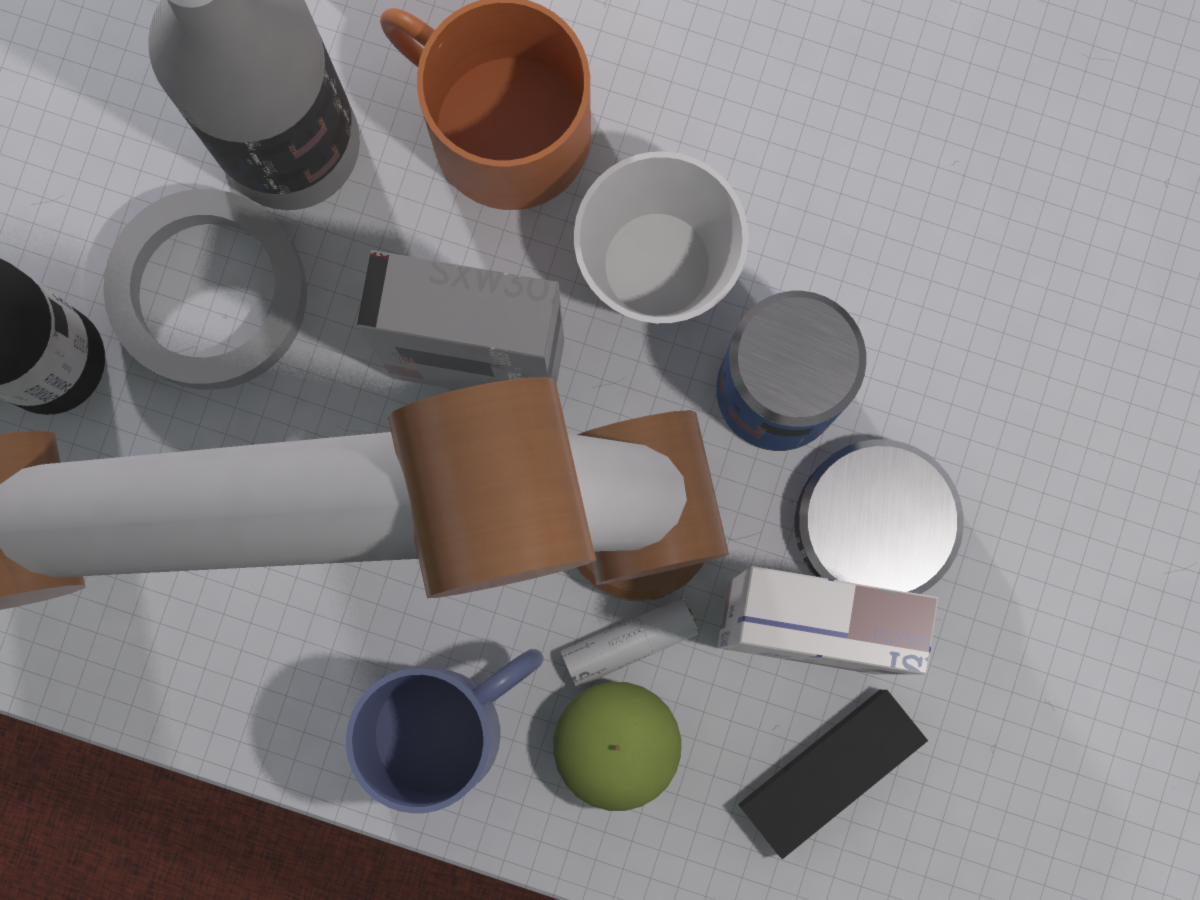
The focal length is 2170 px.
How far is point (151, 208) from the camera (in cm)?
114.5
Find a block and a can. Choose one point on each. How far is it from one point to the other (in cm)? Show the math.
Block: at (833, 772), depth ≈ 110.9 cm
Can: at (880, 517), depth ≈ 111.7 cm
Offset in the image plane ≈ 13.2 cm
Depth offset = 111.7 − 110.9 = 0.8 cm
Straight-line distance = √(offset in the image plane² + depth offset²) = √(13.2² + 0.8²) = 13.2 cm
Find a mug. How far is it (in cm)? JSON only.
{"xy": [429, 734], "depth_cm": 113.7}
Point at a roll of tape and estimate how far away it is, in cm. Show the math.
Pixel: (149, 240)
Opposite edges: (143, 210), (266, 369)
Size in the image = √((266 − 143)² + (369 − 210)²) = 201 px
Physical size ≈ 10.7 cm
Depth = focal length × physical size ÷ size in the image = 2170 × 10.7 ÷ 201 = 115.5 cm
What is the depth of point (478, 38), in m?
1.13
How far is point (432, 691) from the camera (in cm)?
113.9
